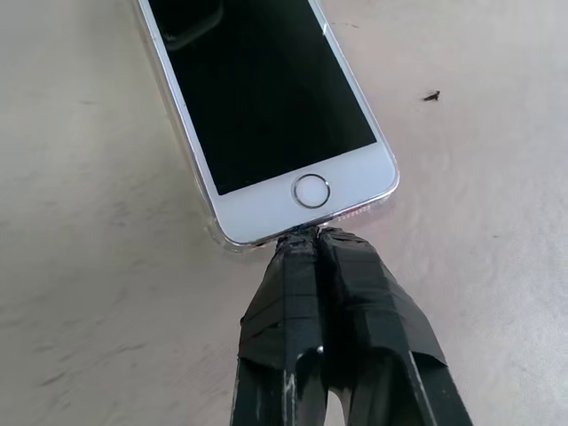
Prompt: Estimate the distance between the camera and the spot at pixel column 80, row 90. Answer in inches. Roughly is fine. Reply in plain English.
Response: I'd estimate 5 inches.

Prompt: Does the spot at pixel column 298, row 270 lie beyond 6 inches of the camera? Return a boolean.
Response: false

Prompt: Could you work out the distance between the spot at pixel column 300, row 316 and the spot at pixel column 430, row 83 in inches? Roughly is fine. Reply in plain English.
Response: roughly 4 inches

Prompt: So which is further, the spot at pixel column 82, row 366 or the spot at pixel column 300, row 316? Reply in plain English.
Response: The spot at pixel column 82, row 366 is further.

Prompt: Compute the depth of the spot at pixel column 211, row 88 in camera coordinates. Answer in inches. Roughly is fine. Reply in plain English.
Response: The spot at pixel column 211, row 88 sits about 4 inches away.

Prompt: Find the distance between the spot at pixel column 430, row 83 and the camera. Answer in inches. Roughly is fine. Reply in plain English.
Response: 5 inches from the camera.

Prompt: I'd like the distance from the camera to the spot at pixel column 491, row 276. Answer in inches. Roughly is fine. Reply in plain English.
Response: Somewhere near 5 inches.

